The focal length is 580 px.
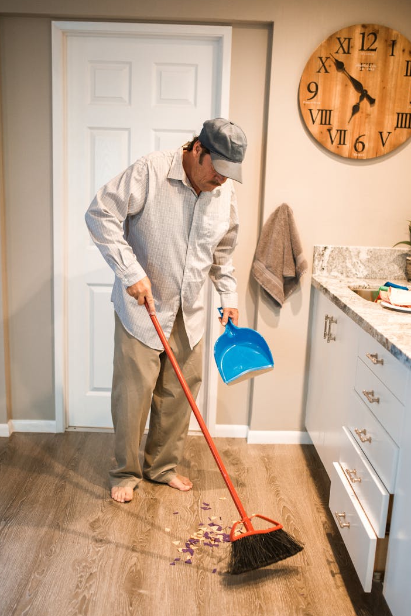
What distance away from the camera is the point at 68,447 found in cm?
280

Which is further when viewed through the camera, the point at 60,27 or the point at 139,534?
the point at 60,27

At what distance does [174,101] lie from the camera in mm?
2703

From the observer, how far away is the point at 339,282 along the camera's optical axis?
2611 millimetres

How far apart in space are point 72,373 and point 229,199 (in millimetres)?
1316

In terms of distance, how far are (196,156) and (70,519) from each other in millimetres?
1414

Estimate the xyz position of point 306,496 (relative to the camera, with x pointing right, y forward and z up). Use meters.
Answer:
(0.42, 2.40, -0.78)

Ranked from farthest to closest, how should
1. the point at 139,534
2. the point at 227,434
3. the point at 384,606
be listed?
the point at 227,434, the point at 139,534, the point at 384,606

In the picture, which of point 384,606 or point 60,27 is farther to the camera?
point 60,27

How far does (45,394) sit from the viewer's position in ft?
9.66

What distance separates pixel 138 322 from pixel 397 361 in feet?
3.22

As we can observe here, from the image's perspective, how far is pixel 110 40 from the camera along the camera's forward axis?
265cm

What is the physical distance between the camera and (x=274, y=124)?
8.59 ft

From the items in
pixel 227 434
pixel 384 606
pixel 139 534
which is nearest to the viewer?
pixel 384 606

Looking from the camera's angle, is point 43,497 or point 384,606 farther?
point 43,497

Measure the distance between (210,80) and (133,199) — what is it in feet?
3.12

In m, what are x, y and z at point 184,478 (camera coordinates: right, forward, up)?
(-0.09, 2.47, -0.73)

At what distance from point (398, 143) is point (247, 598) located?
1.99 m

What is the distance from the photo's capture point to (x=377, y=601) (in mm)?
1798

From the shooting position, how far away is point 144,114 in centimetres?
271

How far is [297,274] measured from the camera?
2.70 meters

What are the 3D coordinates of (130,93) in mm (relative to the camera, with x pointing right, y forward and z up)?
(-348, 2695, 1000)

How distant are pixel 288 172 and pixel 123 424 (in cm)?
135
